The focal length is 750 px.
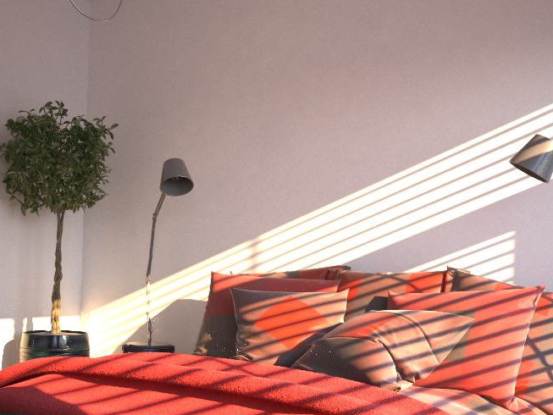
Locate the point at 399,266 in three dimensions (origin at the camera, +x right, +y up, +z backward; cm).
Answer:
(68, -33, -417)

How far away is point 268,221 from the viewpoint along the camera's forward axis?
4644 millimetres

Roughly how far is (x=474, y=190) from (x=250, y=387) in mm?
2167

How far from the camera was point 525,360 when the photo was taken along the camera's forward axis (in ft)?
10.7

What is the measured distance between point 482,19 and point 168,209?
7.52ft

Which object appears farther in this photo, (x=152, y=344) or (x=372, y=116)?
(x=152, y=344)

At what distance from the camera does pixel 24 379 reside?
9.51 feet

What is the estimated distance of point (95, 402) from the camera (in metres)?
2.44

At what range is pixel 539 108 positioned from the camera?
387cm

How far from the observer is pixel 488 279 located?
3.70 m

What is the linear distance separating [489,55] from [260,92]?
1.42m

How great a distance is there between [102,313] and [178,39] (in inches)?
77.9

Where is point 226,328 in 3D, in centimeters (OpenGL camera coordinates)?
(-26, -62, -384)

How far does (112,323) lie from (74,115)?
4.99 feet

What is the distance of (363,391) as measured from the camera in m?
2.43

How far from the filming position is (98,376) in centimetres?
269

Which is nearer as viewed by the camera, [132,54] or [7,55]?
[7,55]

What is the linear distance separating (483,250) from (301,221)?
1.11m

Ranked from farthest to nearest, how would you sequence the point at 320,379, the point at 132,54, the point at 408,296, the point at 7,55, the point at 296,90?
the point at 132,54, the point at 7,55, the point at 296,90, the point at 408,296, the point at 320,379

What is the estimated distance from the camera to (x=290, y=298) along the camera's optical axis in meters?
3.75

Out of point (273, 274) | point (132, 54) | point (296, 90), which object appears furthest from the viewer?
point (132, 54)

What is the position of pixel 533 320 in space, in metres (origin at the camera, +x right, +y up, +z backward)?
(1.16, -0.51, -3.39)
